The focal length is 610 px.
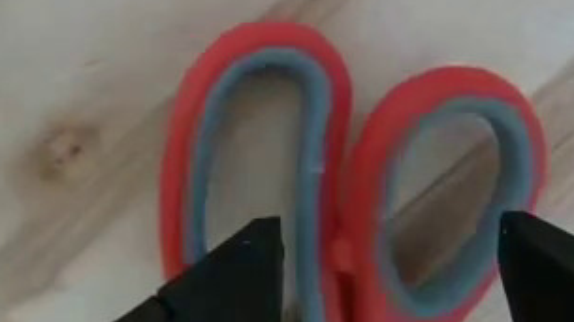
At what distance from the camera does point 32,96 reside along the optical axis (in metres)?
0.117

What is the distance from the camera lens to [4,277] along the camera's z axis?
4.85 inches

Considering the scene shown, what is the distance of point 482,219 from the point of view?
0.130 meters

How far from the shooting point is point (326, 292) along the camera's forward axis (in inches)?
4.87

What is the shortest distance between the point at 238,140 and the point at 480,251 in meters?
0.056

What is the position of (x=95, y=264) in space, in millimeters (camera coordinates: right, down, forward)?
(-38, 20, 125)

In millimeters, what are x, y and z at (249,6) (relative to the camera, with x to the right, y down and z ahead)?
(-7, -30, 118)

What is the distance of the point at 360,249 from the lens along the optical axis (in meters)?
0.121

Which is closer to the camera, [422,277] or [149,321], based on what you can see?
[149,321]

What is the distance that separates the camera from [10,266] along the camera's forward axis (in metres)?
0.123

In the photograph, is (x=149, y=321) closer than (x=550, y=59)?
Yes

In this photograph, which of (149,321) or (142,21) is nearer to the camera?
(149,321)

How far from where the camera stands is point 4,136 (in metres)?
0.118

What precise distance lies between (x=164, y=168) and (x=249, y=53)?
0.027 m

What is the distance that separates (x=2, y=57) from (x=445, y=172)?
0.090 metres

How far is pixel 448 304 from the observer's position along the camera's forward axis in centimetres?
12.9

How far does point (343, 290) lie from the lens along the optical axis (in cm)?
12.5

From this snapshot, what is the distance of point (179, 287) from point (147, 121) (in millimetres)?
49

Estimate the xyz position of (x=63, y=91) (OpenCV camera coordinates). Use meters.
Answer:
(-0.042, -0.013, 0.117)

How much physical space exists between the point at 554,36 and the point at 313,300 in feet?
0.247
